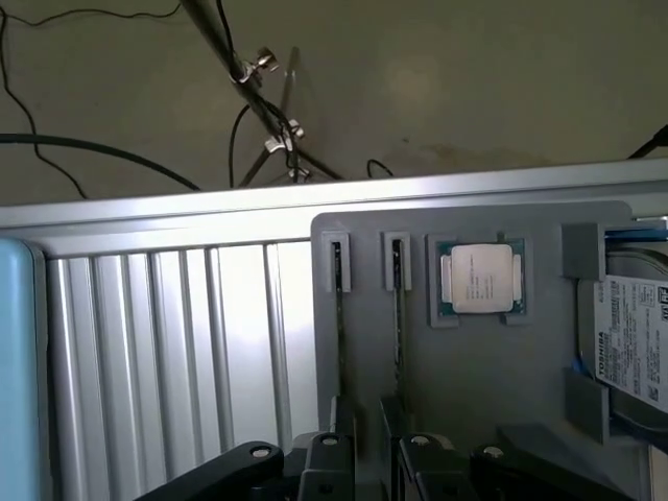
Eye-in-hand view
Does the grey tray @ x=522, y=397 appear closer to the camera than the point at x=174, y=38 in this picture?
yes
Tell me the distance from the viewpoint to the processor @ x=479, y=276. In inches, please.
Estimated at 9.9 in.
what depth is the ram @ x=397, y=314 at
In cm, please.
It's roughly 26.1 cm from the lens.
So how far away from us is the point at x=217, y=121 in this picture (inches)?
That's 43.6 in.
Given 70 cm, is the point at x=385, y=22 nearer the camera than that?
no
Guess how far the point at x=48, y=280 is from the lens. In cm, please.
Close to 27.1 cm.
